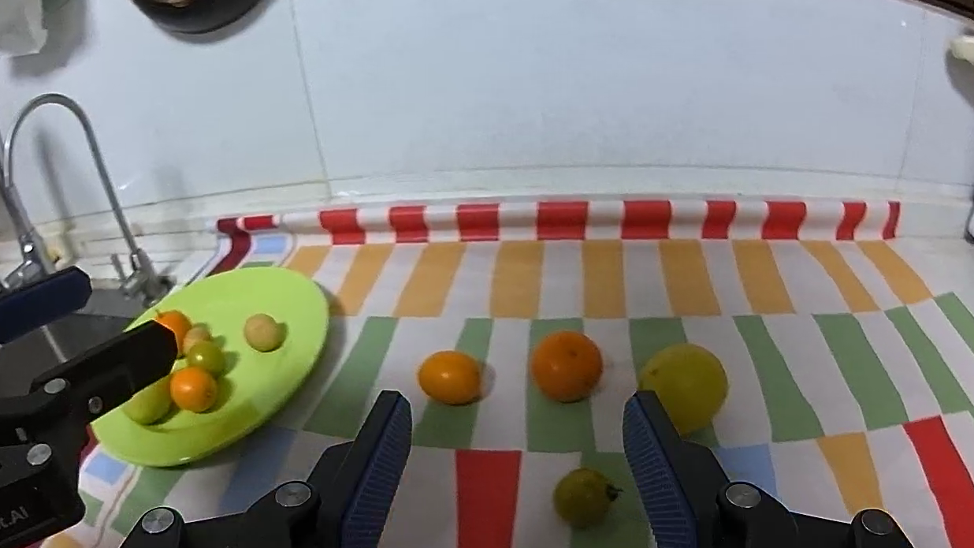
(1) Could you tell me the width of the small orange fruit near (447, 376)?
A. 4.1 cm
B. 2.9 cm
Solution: A
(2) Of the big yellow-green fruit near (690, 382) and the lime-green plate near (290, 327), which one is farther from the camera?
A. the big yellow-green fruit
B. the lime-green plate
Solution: B
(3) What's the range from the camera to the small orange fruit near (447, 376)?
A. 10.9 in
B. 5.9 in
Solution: A
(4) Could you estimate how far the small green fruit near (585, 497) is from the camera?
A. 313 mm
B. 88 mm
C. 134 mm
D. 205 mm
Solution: D
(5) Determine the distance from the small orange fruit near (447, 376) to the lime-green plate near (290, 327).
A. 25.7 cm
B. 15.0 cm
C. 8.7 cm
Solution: B
